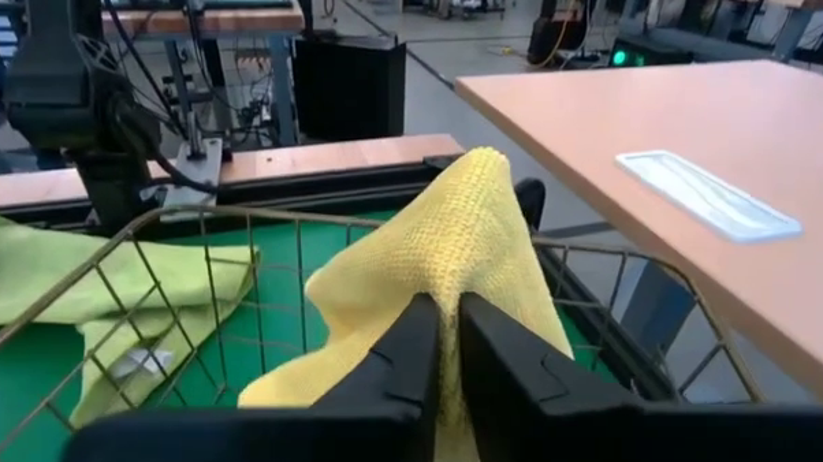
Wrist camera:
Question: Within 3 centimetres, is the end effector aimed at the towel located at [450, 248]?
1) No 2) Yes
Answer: 2

